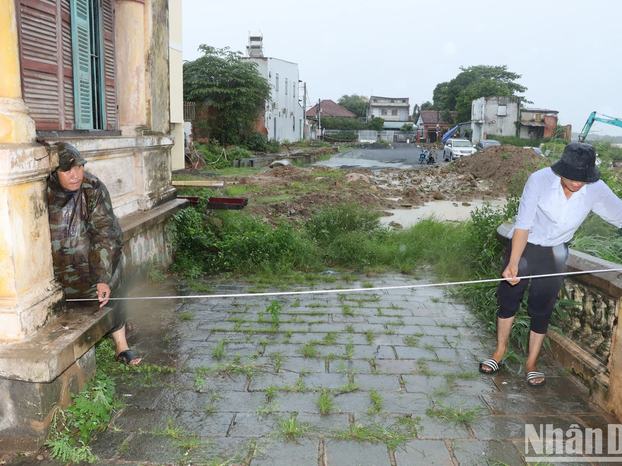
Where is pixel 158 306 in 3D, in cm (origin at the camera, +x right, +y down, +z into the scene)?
(-161, 77, 557)

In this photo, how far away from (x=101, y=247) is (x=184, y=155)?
19.0 meters

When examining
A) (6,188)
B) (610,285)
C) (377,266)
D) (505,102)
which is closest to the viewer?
(6,188)

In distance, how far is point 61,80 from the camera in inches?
192

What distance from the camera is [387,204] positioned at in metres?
16.0

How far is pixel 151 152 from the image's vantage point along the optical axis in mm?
6553

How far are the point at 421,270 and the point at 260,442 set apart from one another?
4.84m

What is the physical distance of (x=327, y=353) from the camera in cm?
438

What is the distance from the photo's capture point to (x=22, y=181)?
3087 millimetres

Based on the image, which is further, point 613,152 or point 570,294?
point 613,152

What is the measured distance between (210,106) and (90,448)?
30395 mm

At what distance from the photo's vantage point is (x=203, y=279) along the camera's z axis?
669 centimetres

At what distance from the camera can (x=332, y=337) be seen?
477 centimetres

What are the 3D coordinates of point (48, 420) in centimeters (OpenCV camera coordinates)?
(-153, 109, 308)

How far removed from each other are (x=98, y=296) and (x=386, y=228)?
6.41 m

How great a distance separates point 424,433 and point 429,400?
17.3 inches

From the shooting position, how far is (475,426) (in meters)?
3.25

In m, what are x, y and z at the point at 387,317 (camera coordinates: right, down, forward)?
(0.79, 0.87, 5.39)

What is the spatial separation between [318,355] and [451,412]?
1.26m

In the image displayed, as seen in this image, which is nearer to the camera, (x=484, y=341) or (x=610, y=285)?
(x=610, y=285)

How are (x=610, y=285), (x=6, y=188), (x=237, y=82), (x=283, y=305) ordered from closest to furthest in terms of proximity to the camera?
(x=6, y=188) → (x=610, y=285) → (x=283, y=305) → (x=237, y=82)

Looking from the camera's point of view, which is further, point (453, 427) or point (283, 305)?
point (283, 305)

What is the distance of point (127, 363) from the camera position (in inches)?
159
